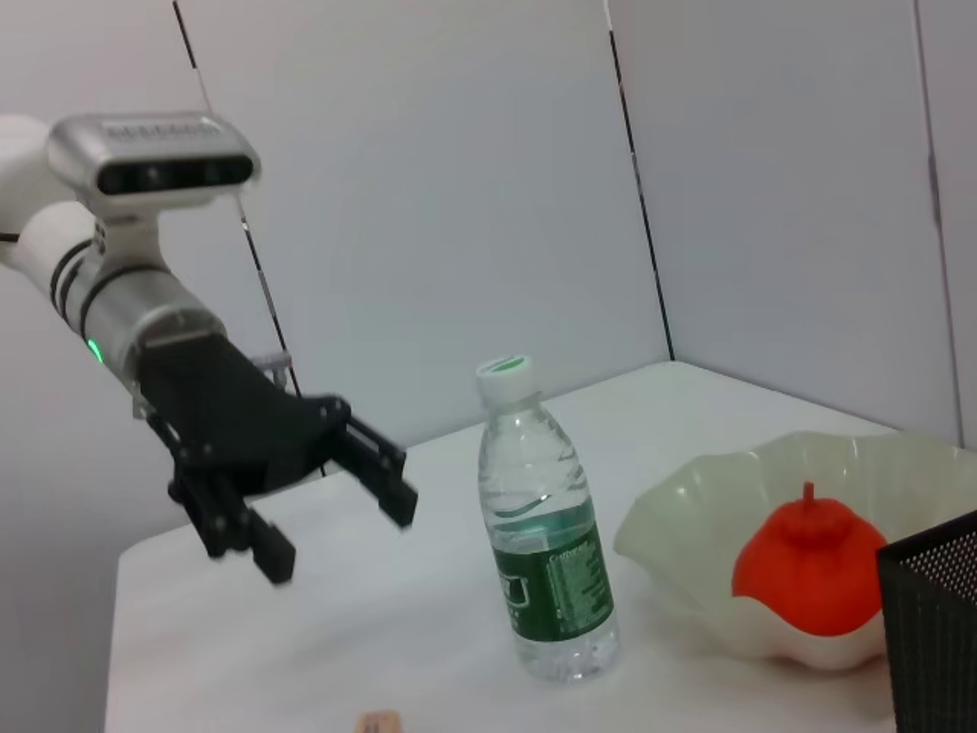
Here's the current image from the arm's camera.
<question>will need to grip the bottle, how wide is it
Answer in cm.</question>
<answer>5.9</answer>
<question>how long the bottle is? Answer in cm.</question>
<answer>18.1</answer>
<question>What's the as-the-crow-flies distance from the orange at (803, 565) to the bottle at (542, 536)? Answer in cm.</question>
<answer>13.2</answer>
